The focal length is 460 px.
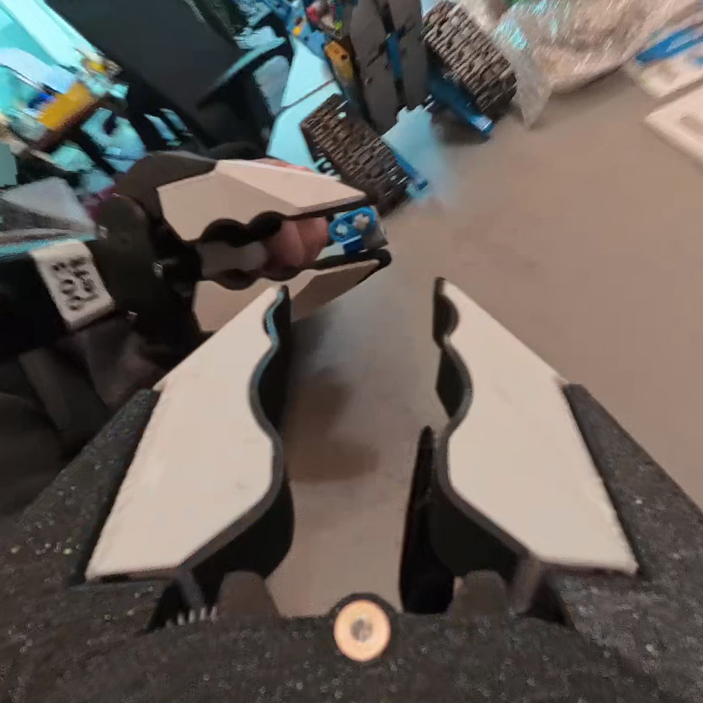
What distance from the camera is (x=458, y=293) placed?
0.406 ft

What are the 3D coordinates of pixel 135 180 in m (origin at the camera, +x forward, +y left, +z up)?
(0.205, 0.095, 0.077)

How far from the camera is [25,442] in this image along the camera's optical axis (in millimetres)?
350

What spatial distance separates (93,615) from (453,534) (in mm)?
49

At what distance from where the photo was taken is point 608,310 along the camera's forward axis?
0.222 meters

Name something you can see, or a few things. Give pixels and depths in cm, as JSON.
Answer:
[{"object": "grey desk", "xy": [562, 319], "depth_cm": 23.3}]

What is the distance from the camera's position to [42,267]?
211mm

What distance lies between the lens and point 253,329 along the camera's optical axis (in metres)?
0.111

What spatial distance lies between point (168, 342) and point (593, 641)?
0.217 meters

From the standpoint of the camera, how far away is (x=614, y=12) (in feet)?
0.964

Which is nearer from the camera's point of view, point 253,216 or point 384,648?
point 384,648

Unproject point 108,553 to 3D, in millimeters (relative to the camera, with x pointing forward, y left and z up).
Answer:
(66, 33, -27)

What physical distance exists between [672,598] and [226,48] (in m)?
1.662

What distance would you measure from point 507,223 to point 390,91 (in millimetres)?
145

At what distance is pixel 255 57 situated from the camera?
37.91 inches

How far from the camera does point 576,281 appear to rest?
0.791 feet
